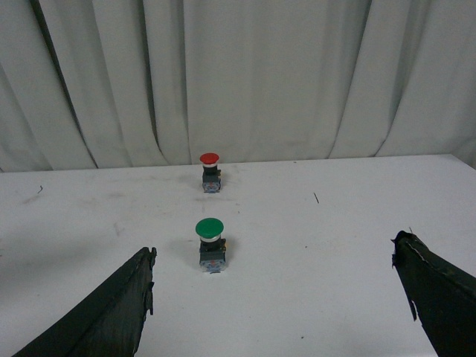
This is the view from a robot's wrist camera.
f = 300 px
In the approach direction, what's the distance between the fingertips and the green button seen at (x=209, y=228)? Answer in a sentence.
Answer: The remaining forward travel before the fingers are even with the green button seen at (x=209, y=228) is 25.3 centimetres.
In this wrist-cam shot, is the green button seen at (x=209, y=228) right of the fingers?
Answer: no
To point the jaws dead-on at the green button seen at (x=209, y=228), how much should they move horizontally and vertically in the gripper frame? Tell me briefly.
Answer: It's 5.0 centimetres left and 19.6 centimetres down.
